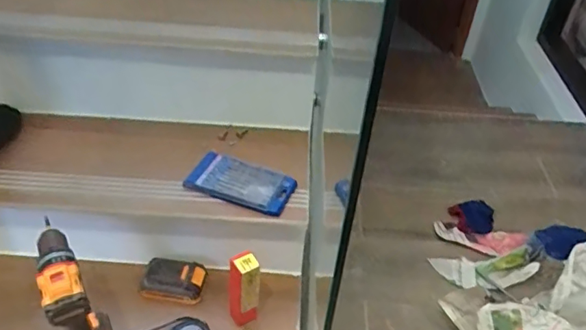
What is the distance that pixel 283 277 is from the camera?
1008 mm

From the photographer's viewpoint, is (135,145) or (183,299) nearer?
(183,299)

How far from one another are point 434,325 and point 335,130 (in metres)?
0.532

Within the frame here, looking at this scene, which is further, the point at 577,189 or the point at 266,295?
the point at 577,189

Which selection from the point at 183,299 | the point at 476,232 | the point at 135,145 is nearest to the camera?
the point at 183,299

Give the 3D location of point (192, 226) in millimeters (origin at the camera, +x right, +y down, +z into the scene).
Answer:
(-180, 109, 910)

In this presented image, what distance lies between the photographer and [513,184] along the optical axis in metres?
1.556

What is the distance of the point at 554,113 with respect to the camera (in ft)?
7.721

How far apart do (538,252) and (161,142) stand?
962 mm

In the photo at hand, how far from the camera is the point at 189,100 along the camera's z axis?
1168mm

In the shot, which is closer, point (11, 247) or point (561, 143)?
point (11, 247)

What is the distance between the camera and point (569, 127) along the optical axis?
181.1 centimetres

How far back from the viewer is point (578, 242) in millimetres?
1303

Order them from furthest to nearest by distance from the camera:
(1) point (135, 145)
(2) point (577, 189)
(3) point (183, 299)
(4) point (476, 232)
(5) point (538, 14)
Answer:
1. (5) point (538, 14)
2. (2) point (577, 189)
3. (4) point (476, 232)
4. (1) point (135, 145)
5. (3) point (183, 299)

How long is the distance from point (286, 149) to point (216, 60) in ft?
0.777

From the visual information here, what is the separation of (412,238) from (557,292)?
377 mm

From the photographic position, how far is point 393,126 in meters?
1.862

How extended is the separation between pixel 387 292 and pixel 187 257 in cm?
58.1

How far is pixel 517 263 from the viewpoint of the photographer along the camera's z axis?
1.282 metres

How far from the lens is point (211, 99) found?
3.836 feet

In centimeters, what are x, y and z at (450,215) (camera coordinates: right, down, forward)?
(44.8, 14.3, 145.1)

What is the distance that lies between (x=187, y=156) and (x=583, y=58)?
2.156 metres

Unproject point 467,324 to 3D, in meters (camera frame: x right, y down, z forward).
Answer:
(0.379, 0.347, 1.114)
